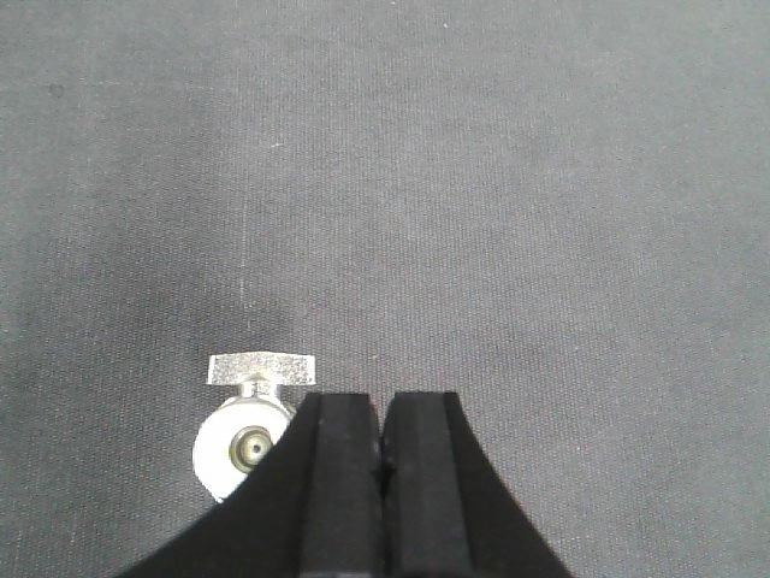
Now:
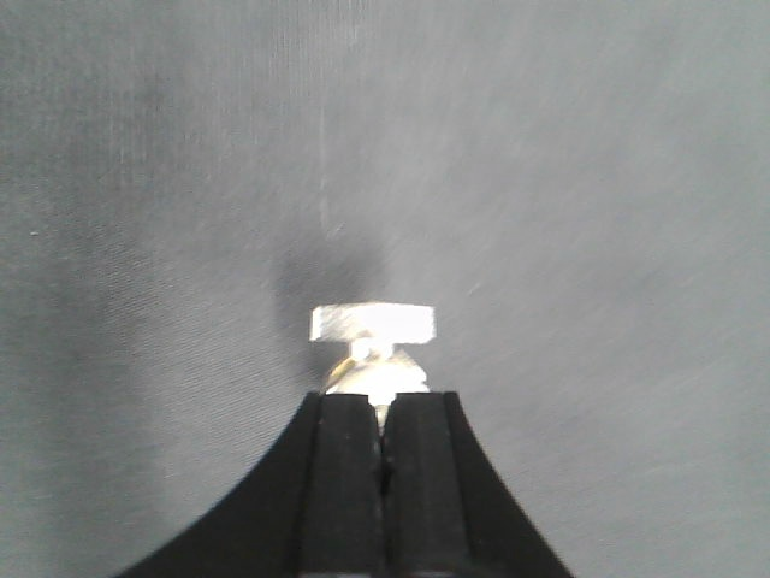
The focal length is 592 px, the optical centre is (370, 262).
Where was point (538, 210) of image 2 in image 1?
[435, 284]
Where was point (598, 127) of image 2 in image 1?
[483, 216]
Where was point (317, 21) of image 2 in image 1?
[245, 137]
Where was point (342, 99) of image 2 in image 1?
[263, 195]
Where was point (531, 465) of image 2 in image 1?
hidden
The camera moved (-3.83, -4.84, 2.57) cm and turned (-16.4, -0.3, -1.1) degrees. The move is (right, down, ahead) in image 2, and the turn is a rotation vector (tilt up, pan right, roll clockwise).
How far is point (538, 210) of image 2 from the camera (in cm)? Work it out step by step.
Match in image 1: (435, 284)
Lens distortion: small
Without the rotation = (435, 284) rotated by (16.4, 0.3, 1.1) degrees = (441, 113)
Shift in x = 441 - 538 = -97 px
Pixels from centre = 441 - 370 = 71 px
Depth = (focal length * move right - pixels from centre * move ahead) / shift = (592 * (-3.83) - 71 * 2.57) / (-97) = (-2267.36 - 182.47) / (-97) = -2449.83 / (-97) = 25.3 cm
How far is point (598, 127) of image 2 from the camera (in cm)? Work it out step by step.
Match in image 1: (483, 216)
Lens distortion: small
Without the rotation = (483, 216) rotated by (16.4, 0.3, 1.1) degrees = (496, 39)
Shift in x = 496 - 598 = -102 px
Pixels from centre = 496 - 370 = 126 px
Depth = (focal length * move right - pixels from centre * move ahead) / shift = (592 * (-3.83) - 126 * 2.57) / (-102) = (-2267.36 - 323.82) / (-102) = -2591.18 / (-102) = 25.4 cm
